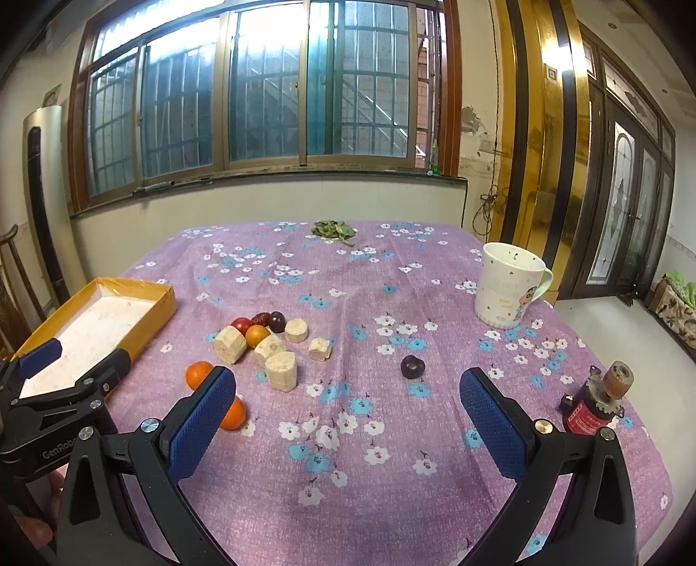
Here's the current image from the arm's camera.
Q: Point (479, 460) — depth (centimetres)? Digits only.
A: 17.7
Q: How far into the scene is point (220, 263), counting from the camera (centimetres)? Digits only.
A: 52.1
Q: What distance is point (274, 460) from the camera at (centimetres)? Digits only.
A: 18.4
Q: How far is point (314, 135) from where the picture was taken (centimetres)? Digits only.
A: 127.4
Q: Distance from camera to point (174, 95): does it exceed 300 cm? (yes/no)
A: No.
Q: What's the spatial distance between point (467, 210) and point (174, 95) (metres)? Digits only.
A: 1.996
